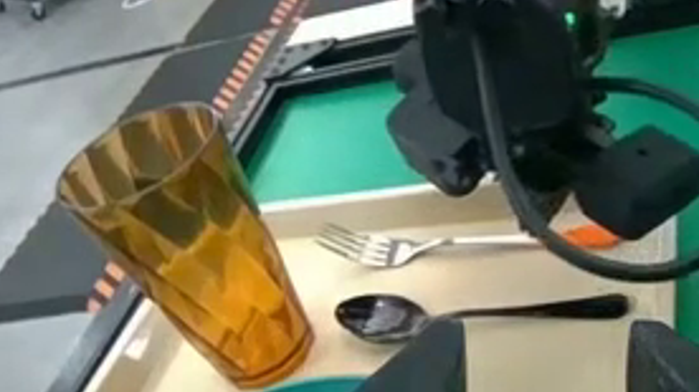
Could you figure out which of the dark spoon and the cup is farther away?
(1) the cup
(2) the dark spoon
2
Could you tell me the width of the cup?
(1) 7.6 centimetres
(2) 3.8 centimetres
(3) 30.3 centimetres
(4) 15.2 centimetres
1
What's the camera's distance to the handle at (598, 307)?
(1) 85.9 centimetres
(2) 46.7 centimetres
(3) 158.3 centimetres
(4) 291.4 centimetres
2
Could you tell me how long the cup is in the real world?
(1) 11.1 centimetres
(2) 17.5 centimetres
2
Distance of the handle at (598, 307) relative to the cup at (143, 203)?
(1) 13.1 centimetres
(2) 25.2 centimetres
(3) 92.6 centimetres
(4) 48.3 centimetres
2
